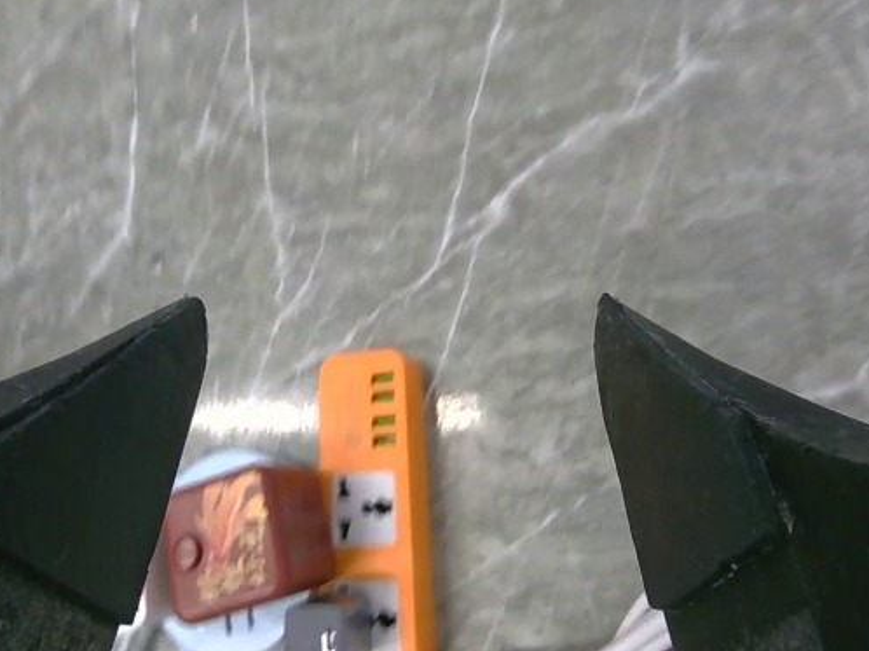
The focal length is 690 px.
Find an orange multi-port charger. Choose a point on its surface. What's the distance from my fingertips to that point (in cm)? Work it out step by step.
Where the fingertips would meet: pixel (394, 317), depth: about 14.9 cm
Orange multi-port charger: pixel (374, 388), depth: about 35.6 cm
Ahead = object depth - fingertip depth = 35.6 - 14.9 = 20.7 cm
Right of the fingertips: about -1.8 cm
Down from the fingertips: about 6.3 cm
Straight-line distance = sqrt(ahead^2 + right^2 + down^2) = sqrt(20.7^2 + (-1.8)^2 + 6.3^2) = 21.7 cm
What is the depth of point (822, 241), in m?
0.347
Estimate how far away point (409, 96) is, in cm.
44.8
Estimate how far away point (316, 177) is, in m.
0.448
